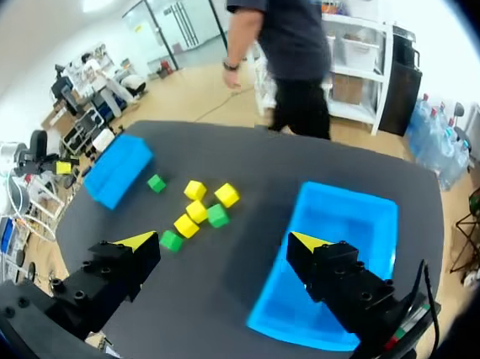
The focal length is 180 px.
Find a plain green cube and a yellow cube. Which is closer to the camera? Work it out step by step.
Plain green cube: pixel (157, 184), depth ≈ 41.4 cm
Yellow cube: pixel (226, 194), depth ≈ 33.8 cm
Depths: 33.8 < 41.4
Closer: yellow cube
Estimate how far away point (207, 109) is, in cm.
202.7
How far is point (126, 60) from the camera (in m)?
3.104
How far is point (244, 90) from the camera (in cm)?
206.8
